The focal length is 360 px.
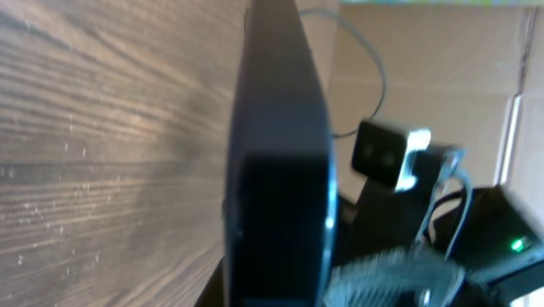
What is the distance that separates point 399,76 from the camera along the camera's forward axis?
0.94 m

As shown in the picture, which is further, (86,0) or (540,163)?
(540,163)

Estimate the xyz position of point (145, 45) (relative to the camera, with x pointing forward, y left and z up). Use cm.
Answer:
(22.8, 8.3, 7.1)

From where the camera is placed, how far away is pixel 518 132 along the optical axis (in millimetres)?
862

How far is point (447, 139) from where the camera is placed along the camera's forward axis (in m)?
0.90

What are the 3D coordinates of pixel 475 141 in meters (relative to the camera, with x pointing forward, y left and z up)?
(0.887, -0.485, 0.029)

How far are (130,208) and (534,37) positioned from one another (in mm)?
978

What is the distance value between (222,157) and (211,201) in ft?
0.15

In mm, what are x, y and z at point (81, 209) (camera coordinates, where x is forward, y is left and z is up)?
(195, 108, -32)

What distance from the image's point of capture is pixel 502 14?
2.857 ft

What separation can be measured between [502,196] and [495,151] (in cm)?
69.9

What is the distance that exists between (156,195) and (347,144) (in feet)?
2.51

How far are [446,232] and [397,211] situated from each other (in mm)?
70

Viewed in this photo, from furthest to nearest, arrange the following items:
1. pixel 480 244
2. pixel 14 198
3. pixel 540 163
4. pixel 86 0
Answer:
pixel 540 163 → pixel 480 244 → pixel 86 0 → pixel 14 198

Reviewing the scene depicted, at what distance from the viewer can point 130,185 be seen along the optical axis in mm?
234

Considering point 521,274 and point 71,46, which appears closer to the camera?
point 71,46

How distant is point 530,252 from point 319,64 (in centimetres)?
59.9

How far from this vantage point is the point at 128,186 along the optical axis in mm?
232

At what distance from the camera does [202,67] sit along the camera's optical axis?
12.00 inches

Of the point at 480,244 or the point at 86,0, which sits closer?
the point at 86,0

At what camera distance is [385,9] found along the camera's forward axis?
945 millimetres

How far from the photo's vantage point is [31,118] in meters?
0.16

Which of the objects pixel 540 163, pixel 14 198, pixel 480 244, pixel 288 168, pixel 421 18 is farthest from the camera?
pixel 421 18
